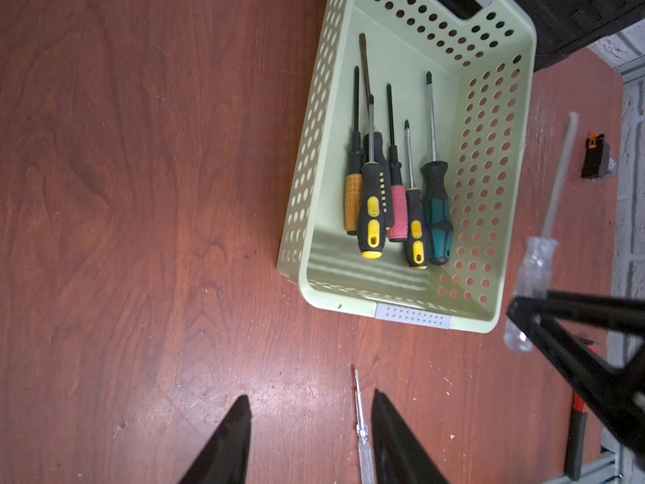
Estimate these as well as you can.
[INFO] closer one (pixel [612, 259], pixel [176, 95]): pixel [176, 95]
[INFO] more distant of pixel [37, 190] / pixel [293, 354]: pixel [293, 354]
[INFO] pixel [103, 422] z distance from camera: 19.5 centimetres
[INFO] measured depth of pixel [227, 362]: 23.4 centimetres
[INFO] pixel [161, 403] observed depth: 21.1 centimetres
[INFO] Distance (pixel [161, 403], pixel [103, 422]): 3.8 centimetres
[INFO] pixel [612, 259] distance from pixel [227, 362]: 80.7 centimetres
